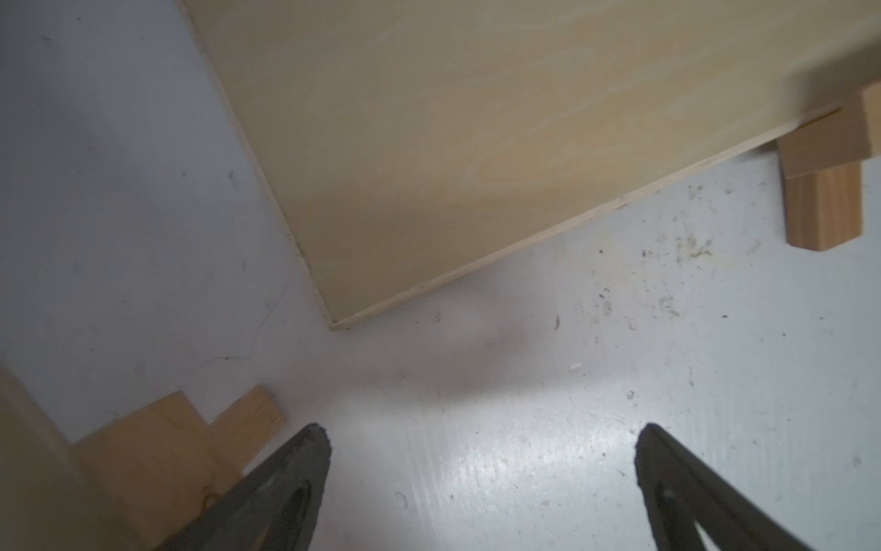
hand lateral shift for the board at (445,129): 0.5 cm to the left.
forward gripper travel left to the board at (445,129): 7.8 cm.
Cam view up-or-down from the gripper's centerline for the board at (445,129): Up.
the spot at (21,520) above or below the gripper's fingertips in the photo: Below.
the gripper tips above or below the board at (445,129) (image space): Below.
